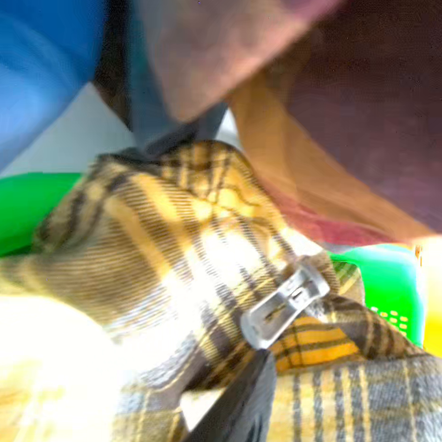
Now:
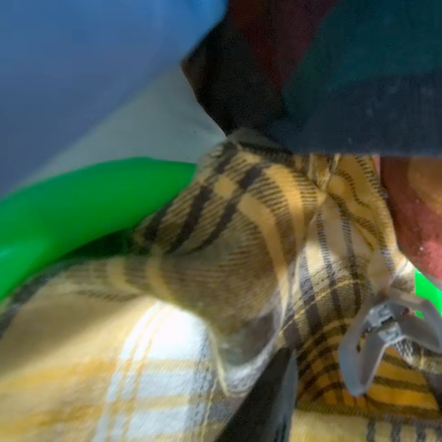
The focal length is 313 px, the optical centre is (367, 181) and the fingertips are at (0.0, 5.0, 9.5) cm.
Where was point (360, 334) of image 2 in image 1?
[272, 306]
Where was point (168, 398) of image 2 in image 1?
[94, 386]
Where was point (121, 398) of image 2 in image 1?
[48, 386]
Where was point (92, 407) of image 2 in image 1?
[21, 394]
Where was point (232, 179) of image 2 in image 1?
[101, 184]
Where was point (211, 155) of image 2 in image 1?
[89, 165]
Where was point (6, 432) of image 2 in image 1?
out of view
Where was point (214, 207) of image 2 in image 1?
[88, 208]
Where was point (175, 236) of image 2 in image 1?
[62, 234]
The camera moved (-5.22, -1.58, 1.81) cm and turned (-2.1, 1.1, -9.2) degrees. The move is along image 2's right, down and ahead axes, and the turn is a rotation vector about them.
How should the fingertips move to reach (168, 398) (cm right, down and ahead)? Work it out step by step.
Same point in image 1: (94, 386)
Lens distortion: small
Corrected for the turn = (94, 386) rotated by (2.1, -1.1, 9.2) degrees = (61, 327)
Shift in x = 61 - 168 = -107 px
Pixels from centre = 61 - 367 = -306 px
Depth = (focal length × move right - pixels from centre × move ahead) / shift = (313 × (-5.22) - (-306) × 1.81) / (-107) = (-1633.86 - (-553.86)) / (-107) = -1080 / (-107) = 10.1 cm
Right of the camera ≈ -6.4 cm
Down from the camera ≈ 6.5 cm
Offset = (right, down, depth) - fingertips = (-6.4, 6.5, 10.1) - (0.0, 5.0, 9.5) = (-6.4, 1.5, 0.6) cm
Between the fingers? no
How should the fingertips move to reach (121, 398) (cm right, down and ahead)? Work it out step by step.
Same point in image 1: (48, 386)
Lens distortion: small
Corrected for the turn = (48, 386) rotated by (2.1, -1.1, 9.2) degrees = (14, 321)
Shift in x = 14 - 121 = -107 px
Pixels from centre = 14 - 367 = -353 px
Depth = (focal length × move right - pixels from centre × move ahead) / shift = (313 × (-5.22) - (-353) × 1.81) / (-107) = (-1633.86 - (-638.93)) / (-107) = -994.93 / (-107) = 9.3 cm
Right of the camera ≈ -7.3 cm
Down from the camera ≈ 6.0 cm
Offset = (right, down, depth) - fingertips = (-7.3, 6.0, 9.3) - (0.0, 5.0, 9.5) = (-7.3, 1.0, -0.2) cm
Between the fingers? no
